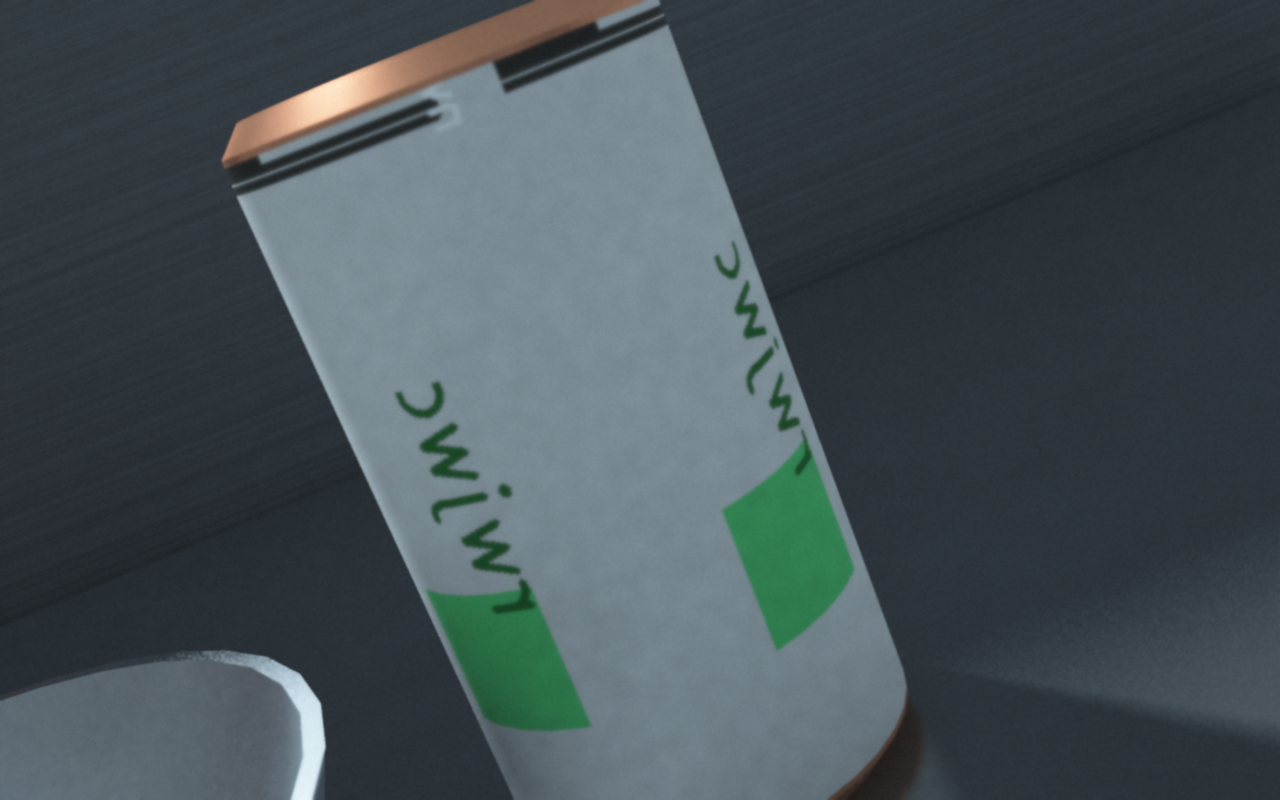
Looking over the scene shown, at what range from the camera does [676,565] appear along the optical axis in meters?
0.188

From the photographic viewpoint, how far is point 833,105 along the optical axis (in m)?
0.528

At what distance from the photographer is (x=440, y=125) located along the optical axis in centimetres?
17.2

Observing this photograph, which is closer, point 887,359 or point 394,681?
point 394,681

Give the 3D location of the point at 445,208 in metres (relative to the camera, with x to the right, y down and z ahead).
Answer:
(-0.024, -0.024, 0.174)

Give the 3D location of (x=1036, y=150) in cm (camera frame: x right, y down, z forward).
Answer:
(15.4, -9.7, 54.5)

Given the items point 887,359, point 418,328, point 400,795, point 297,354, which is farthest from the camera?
point 297,354

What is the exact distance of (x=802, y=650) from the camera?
19.8cm

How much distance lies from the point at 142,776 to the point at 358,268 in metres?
0.113

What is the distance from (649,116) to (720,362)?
0.034m

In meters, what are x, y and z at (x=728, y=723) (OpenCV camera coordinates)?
(0.012, 0.045, 0.194)

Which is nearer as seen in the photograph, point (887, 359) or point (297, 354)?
point (887, 359)

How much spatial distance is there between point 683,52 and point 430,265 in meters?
0.358

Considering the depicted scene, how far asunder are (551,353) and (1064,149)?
0.418 metres

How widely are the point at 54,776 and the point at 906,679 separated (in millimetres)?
151

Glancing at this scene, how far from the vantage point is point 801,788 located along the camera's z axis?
199mm

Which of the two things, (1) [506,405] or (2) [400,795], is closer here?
(1) [506,405]

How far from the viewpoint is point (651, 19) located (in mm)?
189

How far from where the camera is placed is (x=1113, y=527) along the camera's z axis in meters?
0.257

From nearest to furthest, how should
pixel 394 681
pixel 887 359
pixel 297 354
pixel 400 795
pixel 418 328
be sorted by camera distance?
pixel 418 328, pixel 400 795, pixel 394 681, pixel 887 359, pixel 297 354

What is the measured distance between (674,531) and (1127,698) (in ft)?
0.243

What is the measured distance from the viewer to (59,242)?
0.490 metres

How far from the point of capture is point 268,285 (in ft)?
1.658
